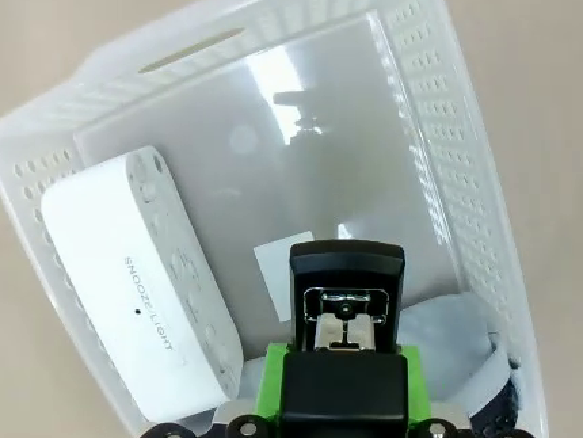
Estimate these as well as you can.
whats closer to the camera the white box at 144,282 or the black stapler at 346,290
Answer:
the black stapler
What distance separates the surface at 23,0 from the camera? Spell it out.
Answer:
twenty-five centimetres
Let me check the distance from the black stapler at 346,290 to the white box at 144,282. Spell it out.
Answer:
eleven centimetres
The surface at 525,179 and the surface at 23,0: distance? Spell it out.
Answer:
thirty-three centimetres
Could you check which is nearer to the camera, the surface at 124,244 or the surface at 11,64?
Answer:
the surface at 124,244
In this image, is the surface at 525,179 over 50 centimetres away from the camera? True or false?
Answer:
false
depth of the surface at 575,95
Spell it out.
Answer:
twenty-six centimetres
